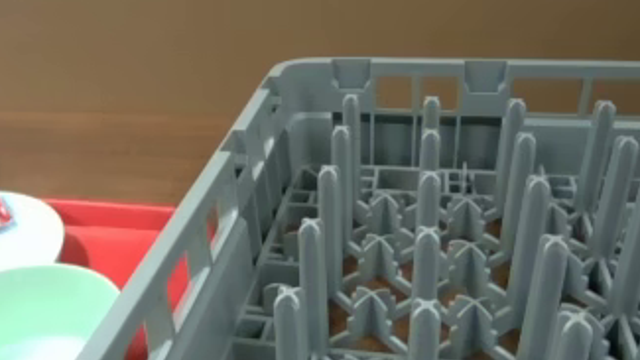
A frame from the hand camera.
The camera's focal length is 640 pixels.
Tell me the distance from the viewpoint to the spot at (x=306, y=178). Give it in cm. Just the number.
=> 48.4
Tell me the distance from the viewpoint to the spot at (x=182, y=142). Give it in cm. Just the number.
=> 59.0
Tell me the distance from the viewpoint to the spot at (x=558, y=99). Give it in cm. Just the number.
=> 48.4
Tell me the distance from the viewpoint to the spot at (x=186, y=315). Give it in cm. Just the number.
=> 27.8
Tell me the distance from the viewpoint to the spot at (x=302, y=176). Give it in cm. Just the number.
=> 48.4
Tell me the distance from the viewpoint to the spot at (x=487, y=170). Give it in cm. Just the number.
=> 46.7
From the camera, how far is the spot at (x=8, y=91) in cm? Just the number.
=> 67.7
